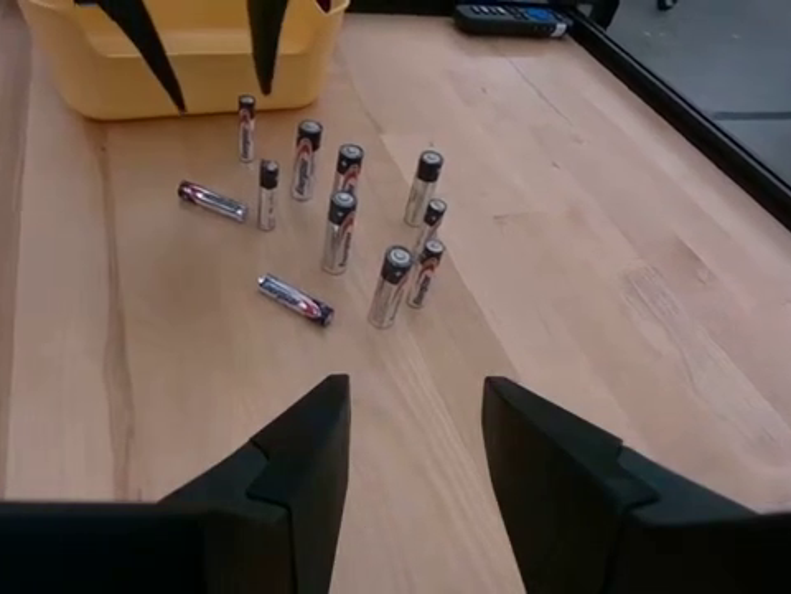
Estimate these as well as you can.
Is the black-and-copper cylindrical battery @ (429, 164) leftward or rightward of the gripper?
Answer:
Right
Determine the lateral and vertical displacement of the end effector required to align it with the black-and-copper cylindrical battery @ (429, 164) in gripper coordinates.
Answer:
0.9in to the right, 0.8in up
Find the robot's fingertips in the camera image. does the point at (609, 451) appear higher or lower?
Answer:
Lower
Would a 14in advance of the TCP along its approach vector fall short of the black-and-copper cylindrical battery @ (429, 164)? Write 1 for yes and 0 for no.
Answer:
0
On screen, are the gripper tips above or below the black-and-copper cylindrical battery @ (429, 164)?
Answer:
Below
